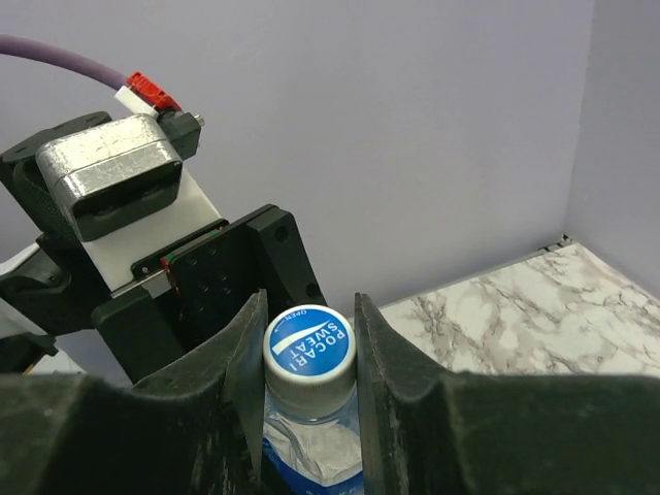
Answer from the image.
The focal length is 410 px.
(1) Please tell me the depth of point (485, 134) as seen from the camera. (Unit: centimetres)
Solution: 69.6 centimetres
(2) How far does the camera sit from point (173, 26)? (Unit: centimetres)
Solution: 49.7 centimetres
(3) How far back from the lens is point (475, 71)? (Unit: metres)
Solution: 0.630 metres
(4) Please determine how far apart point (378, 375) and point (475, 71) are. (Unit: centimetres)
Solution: 66.8 centimetres
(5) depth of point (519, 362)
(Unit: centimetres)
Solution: 65.8 centimetres
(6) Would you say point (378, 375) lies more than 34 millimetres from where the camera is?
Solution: yes
